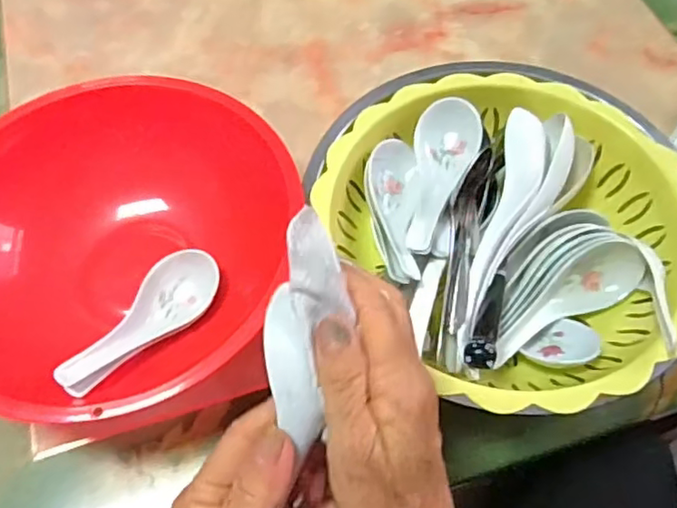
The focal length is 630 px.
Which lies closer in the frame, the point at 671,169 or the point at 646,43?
the point at 671,169

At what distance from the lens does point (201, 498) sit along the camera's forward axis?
0.27m

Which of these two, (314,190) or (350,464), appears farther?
(314,190)

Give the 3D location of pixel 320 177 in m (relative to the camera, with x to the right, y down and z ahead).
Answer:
(-0.012, -0.052, 0.426)

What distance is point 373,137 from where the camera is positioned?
452 millimetres

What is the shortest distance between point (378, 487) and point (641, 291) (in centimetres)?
26.1

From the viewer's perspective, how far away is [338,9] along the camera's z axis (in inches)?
23.98

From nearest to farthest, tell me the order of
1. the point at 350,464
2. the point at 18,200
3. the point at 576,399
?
the point at 350,464
the point at 576,399
the point at 18,200

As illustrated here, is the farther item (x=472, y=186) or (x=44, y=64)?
(x=44, y=64)

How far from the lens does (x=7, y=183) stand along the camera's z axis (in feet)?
1.35

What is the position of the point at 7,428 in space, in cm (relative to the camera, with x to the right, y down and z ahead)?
(-21.8, 11.5, 41.3)

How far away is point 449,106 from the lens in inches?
17.69

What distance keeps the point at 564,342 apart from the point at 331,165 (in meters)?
0.20

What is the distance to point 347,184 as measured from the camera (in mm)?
447

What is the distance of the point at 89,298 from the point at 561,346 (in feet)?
1.05

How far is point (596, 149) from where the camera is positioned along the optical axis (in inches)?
18.09

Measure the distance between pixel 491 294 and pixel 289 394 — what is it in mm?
183

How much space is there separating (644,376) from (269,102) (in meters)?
0.36

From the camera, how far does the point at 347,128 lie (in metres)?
0.45

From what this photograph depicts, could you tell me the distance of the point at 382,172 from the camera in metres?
0.46

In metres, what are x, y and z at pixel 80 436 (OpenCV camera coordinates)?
(-0.170, 0.120, 0.412)

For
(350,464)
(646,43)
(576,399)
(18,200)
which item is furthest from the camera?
(646,43)
